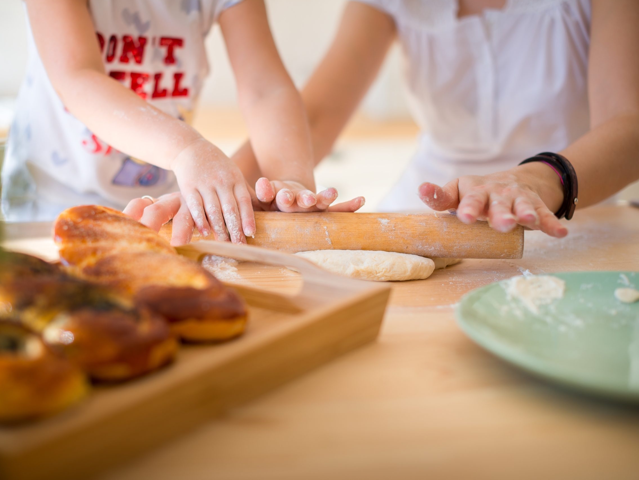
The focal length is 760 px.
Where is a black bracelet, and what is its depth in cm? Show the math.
Location: (564, 179)
Endpoints: (548, 151), (574, 212)
Span in pixels = sqrt((574 - 548)**2 + (212 - 151)**2) = 66 px
Actual span ~ 7.1 cm
Distance = focal length * actual span / span in pixels = 760 * 7.1 / 66 = 81.8 cm
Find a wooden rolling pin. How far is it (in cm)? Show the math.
Location: (383, 235)
Endpoints: (163, 226), (521, 241)
Span in pixels = sqrt((521 - 163)**2 + (241 - 226)**2) = 358 px
Actual span ~ 35.7 cm
Distance = focal length * actual span / span in pixels = 760 * 35.7 / 358 = 75.8 cm
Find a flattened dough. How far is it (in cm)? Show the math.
Location: (371, 264)
Endpoints: (296, 253), (445, 264)
Span in pixels = sqrt((445 - 296)**2 + (264 - 253)**2) = 149 px
Actual span ~ 14.0 cm
Distance = focal length * actual span / span in pixels = 760 * 14.0 / 149 = 71.4 cm
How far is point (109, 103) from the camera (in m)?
0.821
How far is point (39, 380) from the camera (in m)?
0.413
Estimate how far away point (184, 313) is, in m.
0.489
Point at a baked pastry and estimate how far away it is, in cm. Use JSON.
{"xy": [76, 318], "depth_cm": 45.4}
